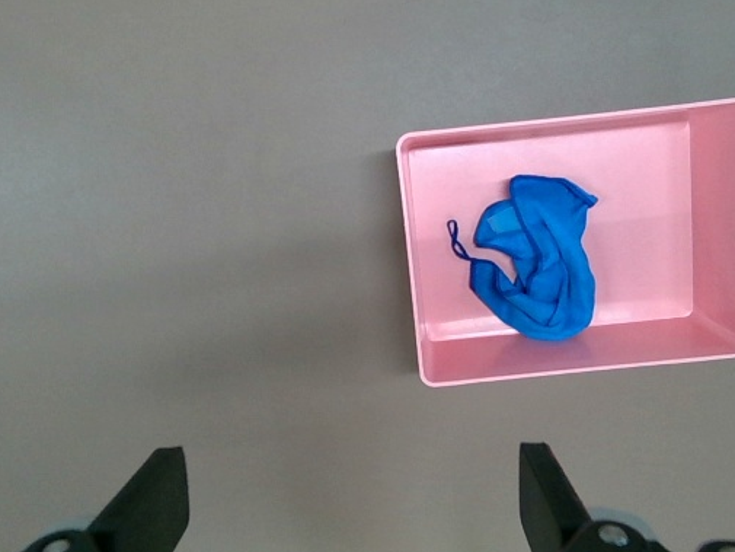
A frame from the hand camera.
Looking through the camera, pixel <34, 2> is about 593 mm away.
The depth of the pink bin at <724, 235> is 543 mm.
Depth-wise, of pixel <454, 63> and pixel <3, 420>, the nearer is pixel <454, 63>.
The camera is separated from pixel <104, 539> by 118 mm.
The depth at pixel <140, 408> is 686 mm.
Looking through the camera, pixel <432, 255> is about 622 mm away.
The distance separating the pink bin at <724, 235> and pixel <140, 408> is roughly 671 mm.
